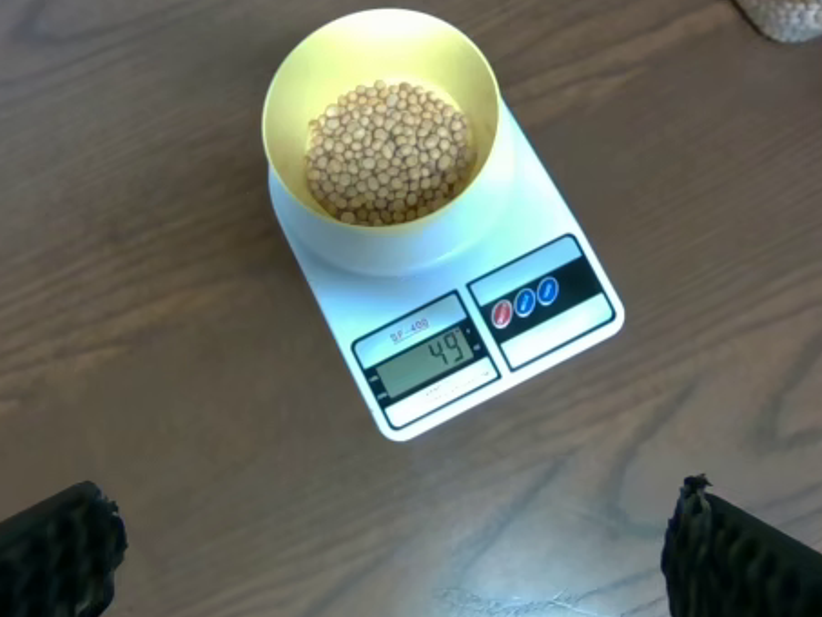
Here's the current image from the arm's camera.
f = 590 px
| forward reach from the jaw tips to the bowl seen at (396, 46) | 27.7cm |
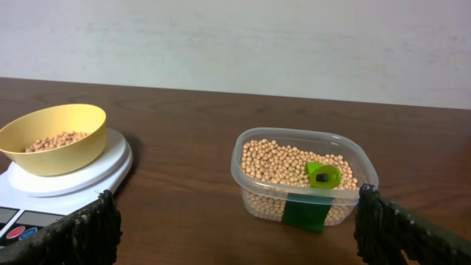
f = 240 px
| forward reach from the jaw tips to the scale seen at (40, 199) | 14.4cm |
